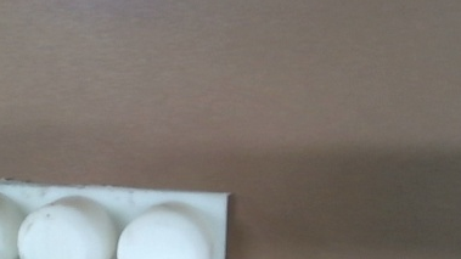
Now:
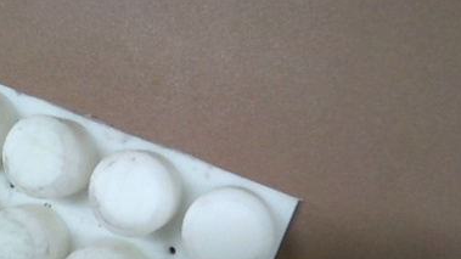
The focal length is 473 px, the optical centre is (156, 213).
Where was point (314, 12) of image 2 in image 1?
out of view
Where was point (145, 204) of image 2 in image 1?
moved
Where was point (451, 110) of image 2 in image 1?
out of view
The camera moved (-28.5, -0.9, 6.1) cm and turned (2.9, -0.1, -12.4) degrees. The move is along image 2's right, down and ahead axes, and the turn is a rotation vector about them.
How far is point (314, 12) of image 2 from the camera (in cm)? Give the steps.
Match in image 1: out of view, so can't triangulate
Depth ≈ 14.6 cm
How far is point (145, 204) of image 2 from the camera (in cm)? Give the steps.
Match in image 1: it moved, so can't triangulate
Depth ≈ 14.0 cm
